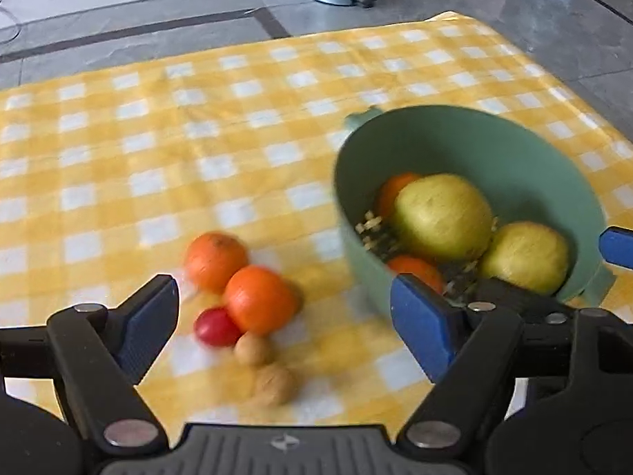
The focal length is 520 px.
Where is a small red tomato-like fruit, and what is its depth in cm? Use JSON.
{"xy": [216, 327], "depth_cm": 31.1}
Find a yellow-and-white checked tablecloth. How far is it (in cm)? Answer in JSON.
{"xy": [6, 184], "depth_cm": 42.5}
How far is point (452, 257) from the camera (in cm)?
32.1
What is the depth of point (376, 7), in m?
1.703
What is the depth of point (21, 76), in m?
1.319
